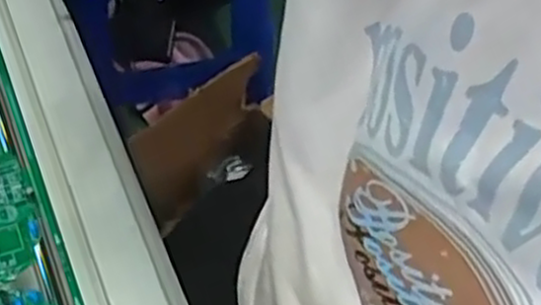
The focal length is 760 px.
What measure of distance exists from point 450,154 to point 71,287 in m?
0.214

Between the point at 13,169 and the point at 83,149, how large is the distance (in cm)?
4.3

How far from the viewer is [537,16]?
0.246 metres

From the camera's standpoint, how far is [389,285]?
1.069 feet

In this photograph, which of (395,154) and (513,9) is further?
(395,154)

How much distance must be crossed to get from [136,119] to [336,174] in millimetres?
984

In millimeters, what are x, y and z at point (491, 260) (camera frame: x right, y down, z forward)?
(76, 38, 271)

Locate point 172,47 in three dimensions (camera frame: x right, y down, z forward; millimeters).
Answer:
(-185, -197, 1426)

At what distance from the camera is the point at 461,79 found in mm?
261

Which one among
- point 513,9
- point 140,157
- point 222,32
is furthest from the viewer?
point 222,32

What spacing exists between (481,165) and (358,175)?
0.072m

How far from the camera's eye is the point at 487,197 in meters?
0.263

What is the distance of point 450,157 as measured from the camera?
0.269 meters

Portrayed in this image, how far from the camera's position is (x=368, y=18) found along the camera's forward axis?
0.323m

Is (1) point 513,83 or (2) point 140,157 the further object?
(2) point 140,157

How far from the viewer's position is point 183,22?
144.5cm

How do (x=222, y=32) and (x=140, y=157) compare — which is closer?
(x=140, y=157)

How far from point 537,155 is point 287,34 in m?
0.134

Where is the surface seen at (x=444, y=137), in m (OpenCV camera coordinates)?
(0.060, -0.005, 0.269)

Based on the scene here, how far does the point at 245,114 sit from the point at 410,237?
0.876 m

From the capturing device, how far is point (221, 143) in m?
1.170

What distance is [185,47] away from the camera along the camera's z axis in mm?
1435

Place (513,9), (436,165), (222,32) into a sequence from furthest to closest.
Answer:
1. (222,32)
2. (436,165)
3. (513,9)
